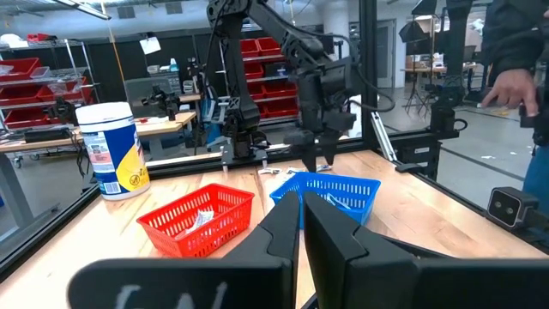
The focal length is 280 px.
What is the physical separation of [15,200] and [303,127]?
8.366 feet

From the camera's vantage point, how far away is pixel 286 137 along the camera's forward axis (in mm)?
547

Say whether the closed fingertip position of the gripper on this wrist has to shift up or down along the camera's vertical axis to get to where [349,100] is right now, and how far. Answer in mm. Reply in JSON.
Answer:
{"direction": "up", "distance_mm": 130}

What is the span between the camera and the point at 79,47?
3.620 metres

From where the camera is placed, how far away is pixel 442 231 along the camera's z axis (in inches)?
15.85

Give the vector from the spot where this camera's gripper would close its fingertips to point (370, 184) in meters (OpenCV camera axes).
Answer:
(0.145, 0.026, 0.351)

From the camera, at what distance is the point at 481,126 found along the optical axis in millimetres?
3502

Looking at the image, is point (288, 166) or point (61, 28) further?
point (61, 28)

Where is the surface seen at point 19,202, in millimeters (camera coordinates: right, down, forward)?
(-1960, 342, 2092)

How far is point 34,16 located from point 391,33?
4868mm

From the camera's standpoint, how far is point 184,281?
0.116 ft

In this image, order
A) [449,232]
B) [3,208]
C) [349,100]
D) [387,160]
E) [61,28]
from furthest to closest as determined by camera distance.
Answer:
[61,28], [3,208], [387,160], [349,100], [449,232]

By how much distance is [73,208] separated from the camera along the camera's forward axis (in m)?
0.587

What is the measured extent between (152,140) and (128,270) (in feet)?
7.753

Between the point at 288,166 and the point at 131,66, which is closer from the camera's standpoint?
the point at 288,166

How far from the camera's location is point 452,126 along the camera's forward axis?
81.8 cm

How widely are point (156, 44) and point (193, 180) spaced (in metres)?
3.806

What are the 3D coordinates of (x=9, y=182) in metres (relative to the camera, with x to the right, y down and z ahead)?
(-1.967, 0.186, 2.026)

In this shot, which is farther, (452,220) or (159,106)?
(159,106)

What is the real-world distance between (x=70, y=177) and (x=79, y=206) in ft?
9.709

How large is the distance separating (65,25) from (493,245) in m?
4.956

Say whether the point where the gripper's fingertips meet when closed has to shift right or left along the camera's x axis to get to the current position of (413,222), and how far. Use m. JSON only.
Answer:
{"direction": "right", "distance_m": 0.203}

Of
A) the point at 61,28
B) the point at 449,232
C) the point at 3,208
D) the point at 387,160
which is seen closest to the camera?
the point at 449,232

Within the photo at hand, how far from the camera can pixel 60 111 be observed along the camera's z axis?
2.107 metres

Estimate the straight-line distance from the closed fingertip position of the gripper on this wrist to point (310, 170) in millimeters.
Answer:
476

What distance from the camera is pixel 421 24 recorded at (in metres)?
3.864

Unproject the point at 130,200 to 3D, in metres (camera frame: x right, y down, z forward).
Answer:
(-0.329, 0.097, 0.623)
